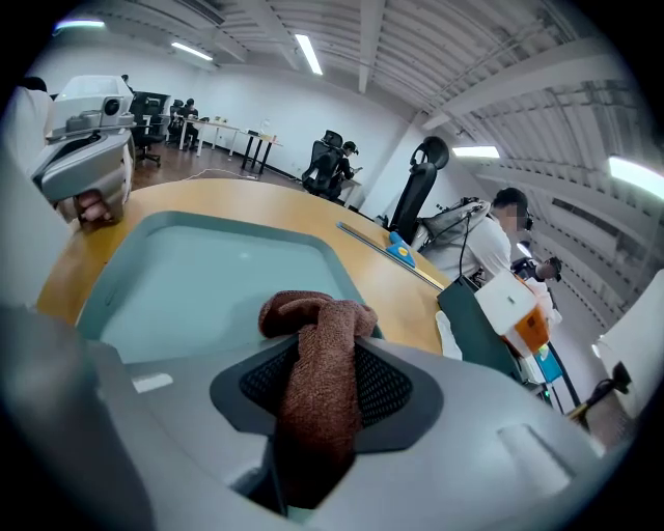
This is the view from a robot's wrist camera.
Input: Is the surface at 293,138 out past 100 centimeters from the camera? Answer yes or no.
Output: yes
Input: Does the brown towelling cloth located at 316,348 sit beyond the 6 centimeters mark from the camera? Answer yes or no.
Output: yes
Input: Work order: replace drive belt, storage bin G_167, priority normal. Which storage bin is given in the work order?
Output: The work order gives storage bin G_167.
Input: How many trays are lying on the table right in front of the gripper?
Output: There is one tray on the table in front of the gripper.
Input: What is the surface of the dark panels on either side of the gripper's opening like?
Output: They are covered in a fine mesh-like pattern of small holes.
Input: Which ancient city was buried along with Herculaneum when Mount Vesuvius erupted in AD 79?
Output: Pompeii
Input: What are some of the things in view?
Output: A tray, a cloth, a wooden table, office chairs, people, ceiling lights
